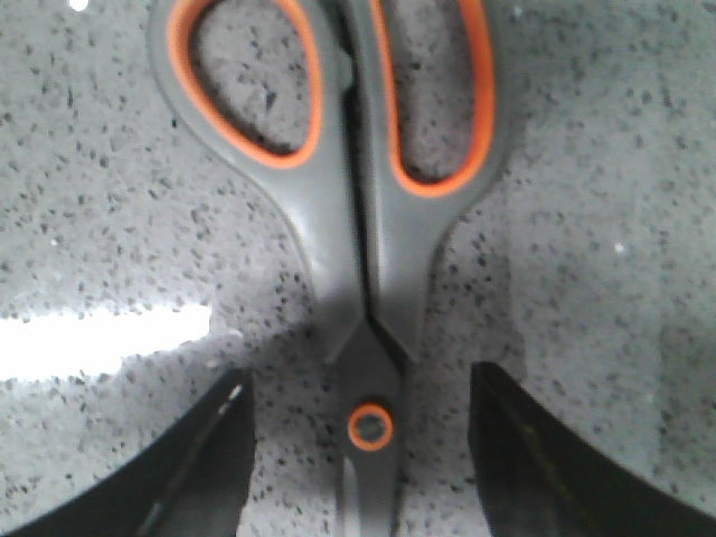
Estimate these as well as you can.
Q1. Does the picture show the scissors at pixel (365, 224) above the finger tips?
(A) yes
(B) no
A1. (A)

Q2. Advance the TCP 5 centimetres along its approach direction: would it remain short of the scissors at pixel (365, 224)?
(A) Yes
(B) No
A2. (B)

